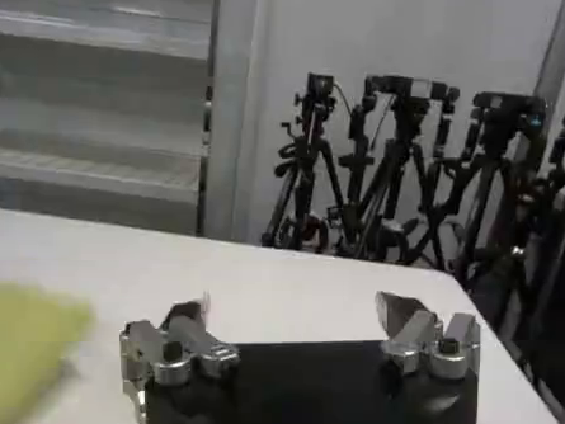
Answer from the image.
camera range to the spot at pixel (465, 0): 5 feet
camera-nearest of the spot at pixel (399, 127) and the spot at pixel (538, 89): The spot at pixel (399, 127)
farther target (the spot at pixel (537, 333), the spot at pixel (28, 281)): The spot at pixel (537, 333)
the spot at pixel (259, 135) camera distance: 5 feet
